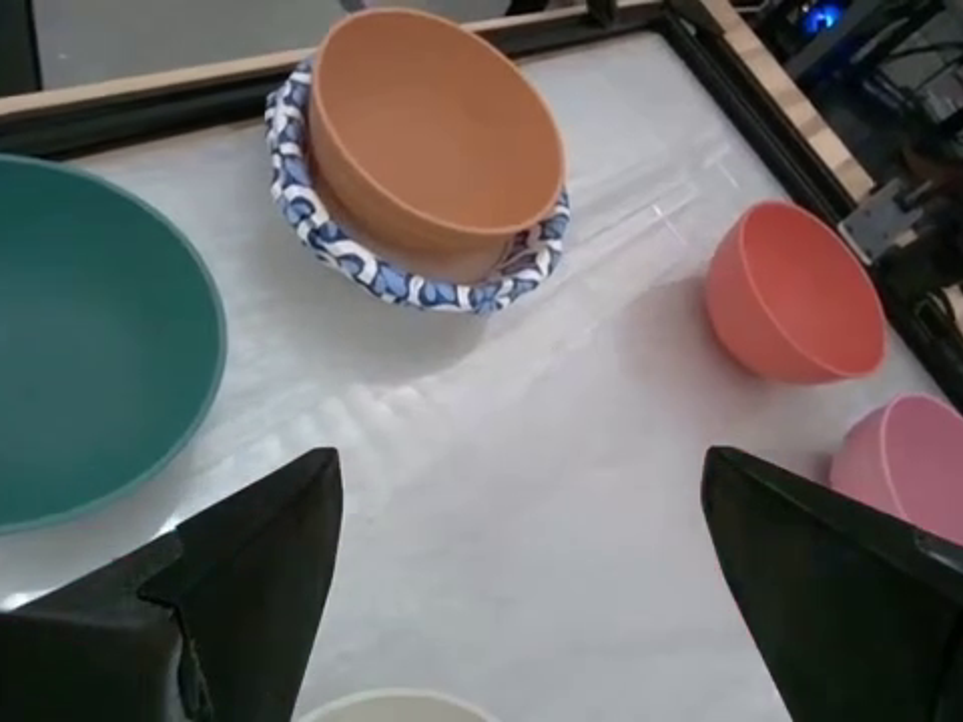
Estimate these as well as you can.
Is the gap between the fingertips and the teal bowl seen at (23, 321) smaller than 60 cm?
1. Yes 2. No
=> 1. Yes
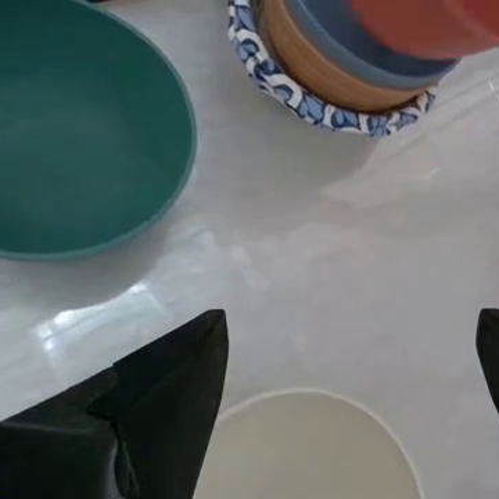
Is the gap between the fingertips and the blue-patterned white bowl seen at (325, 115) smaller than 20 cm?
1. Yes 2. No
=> 2. No
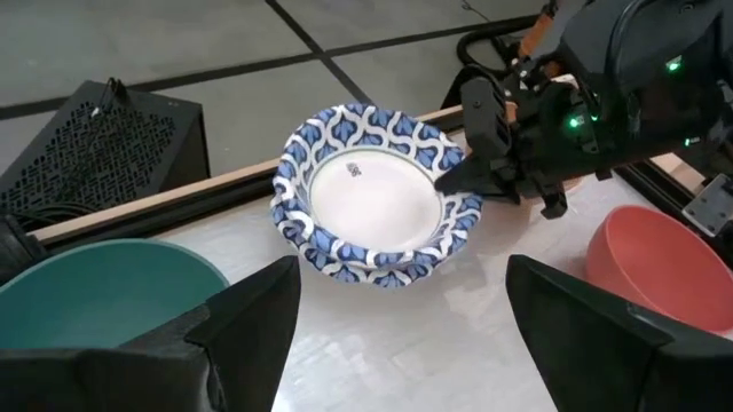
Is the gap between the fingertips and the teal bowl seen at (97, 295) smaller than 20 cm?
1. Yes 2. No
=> 2. No
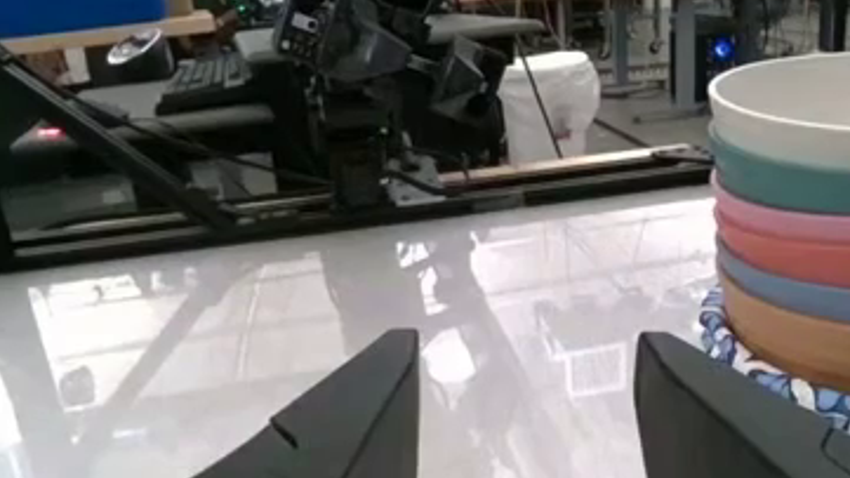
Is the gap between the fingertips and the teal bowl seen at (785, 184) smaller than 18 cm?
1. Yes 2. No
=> 2. No
